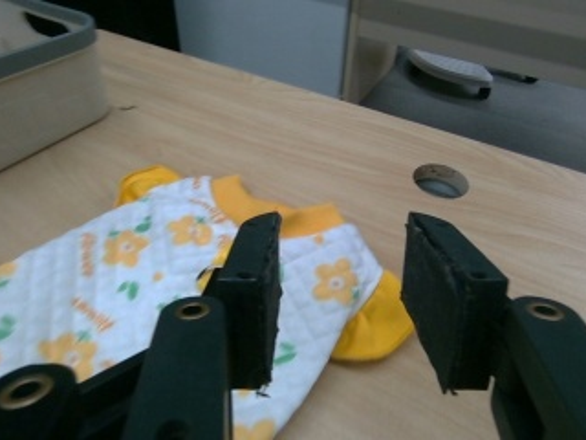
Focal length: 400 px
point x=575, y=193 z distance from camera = 33.7 centimeters
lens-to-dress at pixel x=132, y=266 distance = 24.8 centimeters
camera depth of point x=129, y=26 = 123.1 centimeters
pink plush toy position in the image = pink plush toy not found
